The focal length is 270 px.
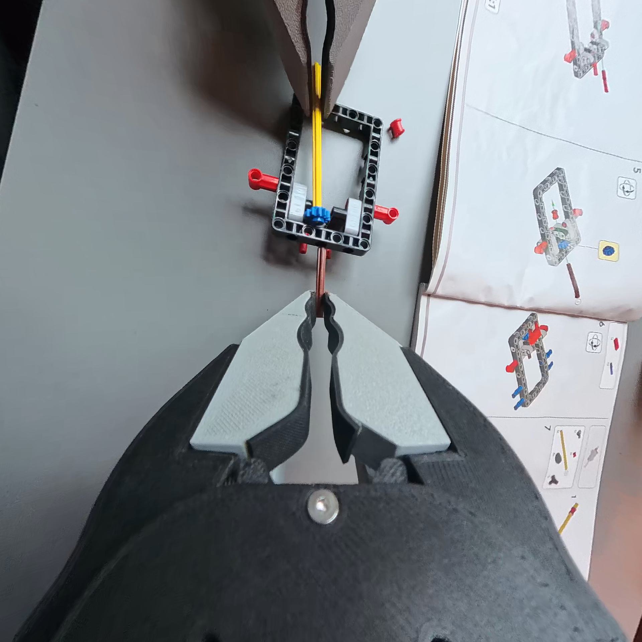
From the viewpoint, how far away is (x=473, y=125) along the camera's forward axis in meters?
0.181

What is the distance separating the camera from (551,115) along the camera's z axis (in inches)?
7.67

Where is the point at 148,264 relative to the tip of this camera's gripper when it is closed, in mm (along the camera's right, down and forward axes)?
(-99, -18, 2)

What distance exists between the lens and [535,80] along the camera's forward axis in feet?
0.625

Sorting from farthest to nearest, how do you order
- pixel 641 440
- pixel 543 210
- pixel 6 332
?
pixel 641 440 → pixel 543 210 → pixel 6 332

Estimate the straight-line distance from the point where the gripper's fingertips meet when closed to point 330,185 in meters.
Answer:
0.075

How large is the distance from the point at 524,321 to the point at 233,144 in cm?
23.4

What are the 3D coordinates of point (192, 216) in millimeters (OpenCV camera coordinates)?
(-75, -61, 157)

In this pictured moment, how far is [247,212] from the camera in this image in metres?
0.162

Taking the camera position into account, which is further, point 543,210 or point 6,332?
point 543,210

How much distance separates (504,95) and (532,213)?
83 mm

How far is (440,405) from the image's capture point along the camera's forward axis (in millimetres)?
75

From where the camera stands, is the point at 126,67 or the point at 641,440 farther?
the point at 641,440

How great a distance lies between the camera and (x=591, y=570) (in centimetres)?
24.8

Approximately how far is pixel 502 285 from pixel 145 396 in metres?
0.244

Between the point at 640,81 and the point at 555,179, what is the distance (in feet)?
0.361

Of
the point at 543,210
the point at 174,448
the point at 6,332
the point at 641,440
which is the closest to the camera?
the point at 174,448

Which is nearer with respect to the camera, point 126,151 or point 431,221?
point 126,151

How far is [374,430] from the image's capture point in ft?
0.221

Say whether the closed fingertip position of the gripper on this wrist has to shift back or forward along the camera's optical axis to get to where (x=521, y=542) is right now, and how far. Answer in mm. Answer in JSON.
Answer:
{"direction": "back", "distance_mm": 104}

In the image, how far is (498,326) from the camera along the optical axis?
200 millimetres

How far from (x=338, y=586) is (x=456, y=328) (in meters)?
0.183

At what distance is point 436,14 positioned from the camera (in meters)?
0.174

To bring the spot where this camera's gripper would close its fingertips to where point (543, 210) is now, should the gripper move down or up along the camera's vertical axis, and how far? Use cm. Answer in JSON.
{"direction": "up", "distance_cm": 6.6}

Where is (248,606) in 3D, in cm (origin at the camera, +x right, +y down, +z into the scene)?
(-1.1, 4.1, 3.9)

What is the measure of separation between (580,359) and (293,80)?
0.282 m

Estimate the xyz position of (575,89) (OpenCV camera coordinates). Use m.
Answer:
(0.187, -0.170, 0.197)
